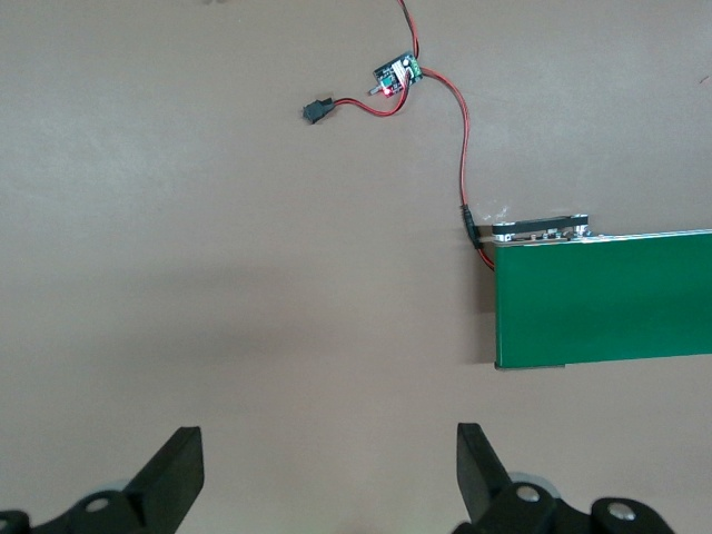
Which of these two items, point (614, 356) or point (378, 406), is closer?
point (614, 356)

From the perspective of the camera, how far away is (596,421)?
0.607m

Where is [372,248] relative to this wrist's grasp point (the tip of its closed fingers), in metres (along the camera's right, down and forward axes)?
(0.027, -0.092, 0.399)

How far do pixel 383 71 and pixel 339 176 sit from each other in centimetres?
13.4

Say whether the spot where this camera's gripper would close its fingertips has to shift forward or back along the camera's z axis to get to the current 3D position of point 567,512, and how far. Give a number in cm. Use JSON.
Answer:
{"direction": "back", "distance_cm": 6.0}

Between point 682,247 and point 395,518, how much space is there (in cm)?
53.2

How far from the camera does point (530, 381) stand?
1.956 ft

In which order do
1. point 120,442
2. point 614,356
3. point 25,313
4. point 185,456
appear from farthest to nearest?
1. point 120,442
2. point 25,313
3. point 614,356
4. point 185,456

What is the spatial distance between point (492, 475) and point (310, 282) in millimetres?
471

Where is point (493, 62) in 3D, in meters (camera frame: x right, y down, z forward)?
(0.161, -0.252, 0.516)

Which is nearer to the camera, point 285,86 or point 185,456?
point 185,456

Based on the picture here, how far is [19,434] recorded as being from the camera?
625 mm

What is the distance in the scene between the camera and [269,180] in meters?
0.548

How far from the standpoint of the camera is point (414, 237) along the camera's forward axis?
55.9cm

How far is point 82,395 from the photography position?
0.612 meters

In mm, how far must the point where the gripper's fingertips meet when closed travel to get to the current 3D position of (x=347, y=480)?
528

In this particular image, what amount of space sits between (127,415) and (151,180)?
338 millimetres

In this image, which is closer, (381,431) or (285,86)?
(285,86)

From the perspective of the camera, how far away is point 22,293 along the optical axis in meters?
0.582

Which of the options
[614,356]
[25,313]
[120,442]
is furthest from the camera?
[120,442]

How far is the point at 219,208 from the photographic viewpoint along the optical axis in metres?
0.556

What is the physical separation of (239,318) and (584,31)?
1.835ft

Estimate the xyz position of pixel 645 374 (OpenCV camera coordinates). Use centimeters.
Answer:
(39.7, 14.2, 59.2)

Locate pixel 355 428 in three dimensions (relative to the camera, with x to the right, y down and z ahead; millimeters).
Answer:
(-6, 225, 615)

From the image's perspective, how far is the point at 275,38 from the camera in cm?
51.4

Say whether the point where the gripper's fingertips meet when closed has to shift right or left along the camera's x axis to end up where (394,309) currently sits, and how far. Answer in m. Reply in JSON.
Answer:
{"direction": "right", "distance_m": 0.057}

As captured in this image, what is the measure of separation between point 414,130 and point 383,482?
0.496 meters
